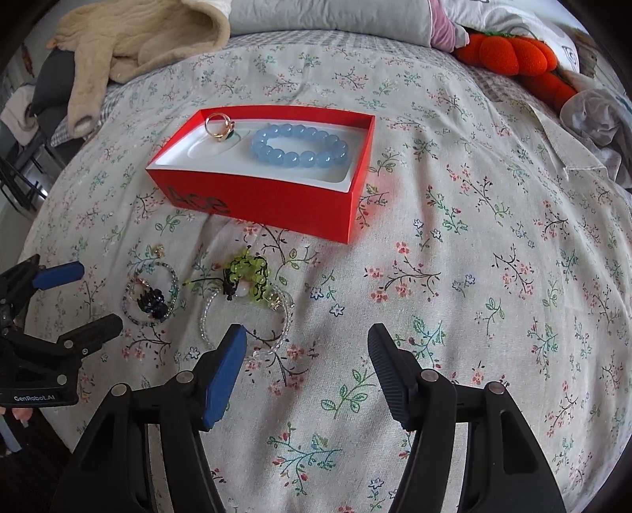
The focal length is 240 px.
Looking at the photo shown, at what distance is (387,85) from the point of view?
0.292 m

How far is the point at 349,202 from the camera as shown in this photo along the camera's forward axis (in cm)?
13.6

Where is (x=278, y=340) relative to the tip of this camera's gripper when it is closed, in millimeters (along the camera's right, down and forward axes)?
(-21, 11, 21)

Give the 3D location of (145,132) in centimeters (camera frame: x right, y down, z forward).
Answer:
(-27.3, -22.4, 29.1)

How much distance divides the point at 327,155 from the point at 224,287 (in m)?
0.115

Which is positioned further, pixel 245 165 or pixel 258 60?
pixel 258 60

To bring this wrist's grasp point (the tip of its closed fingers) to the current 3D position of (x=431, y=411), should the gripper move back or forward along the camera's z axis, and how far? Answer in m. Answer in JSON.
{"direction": "back", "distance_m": 0.073}

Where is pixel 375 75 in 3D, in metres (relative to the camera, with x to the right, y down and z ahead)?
(0.108, -0.309, 0.293)

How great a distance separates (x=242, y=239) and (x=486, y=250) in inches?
8.11

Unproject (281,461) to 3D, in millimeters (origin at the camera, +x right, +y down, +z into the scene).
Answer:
(-17, 119, 112)

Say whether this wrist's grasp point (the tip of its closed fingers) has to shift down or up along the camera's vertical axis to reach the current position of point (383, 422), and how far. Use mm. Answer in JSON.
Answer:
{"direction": "down", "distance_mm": 60}

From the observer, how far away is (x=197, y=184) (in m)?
0.165

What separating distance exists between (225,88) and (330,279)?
411 mm

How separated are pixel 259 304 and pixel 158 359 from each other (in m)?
0.096

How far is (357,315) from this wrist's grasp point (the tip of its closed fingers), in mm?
44

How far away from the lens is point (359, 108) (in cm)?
26.8

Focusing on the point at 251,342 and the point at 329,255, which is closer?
the point at 251,342

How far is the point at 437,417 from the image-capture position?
0.176 feet

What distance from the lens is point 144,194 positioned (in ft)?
0.742

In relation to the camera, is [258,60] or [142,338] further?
[258,60]

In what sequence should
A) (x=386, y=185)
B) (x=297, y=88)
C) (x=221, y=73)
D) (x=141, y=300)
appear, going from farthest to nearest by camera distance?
1. (x=221, y=73)
2. (x=297, y=88)
3. (x=386, y=185)
4. (x=141, y=300)

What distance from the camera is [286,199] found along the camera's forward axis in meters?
0.150

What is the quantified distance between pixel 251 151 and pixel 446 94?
33.5cm

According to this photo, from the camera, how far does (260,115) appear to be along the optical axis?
0.192 m

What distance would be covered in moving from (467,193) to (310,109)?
17.0 cm

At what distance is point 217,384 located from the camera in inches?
2.96

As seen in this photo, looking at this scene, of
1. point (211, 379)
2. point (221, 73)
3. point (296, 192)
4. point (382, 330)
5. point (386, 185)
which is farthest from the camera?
point (221, 73)
